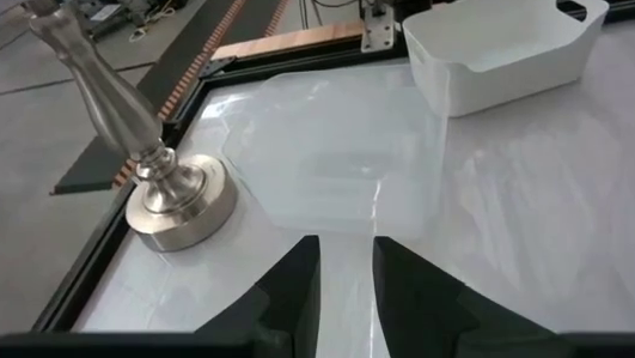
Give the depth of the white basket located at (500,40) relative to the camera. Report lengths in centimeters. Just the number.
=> 54.3
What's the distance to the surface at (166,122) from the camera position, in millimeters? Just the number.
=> 598
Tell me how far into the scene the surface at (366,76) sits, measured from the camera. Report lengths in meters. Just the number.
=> 0.600
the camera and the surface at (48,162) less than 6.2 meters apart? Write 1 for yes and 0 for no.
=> 1
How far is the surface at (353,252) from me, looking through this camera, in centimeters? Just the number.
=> 37.9
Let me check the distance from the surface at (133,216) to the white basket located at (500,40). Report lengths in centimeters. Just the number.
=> 53.5
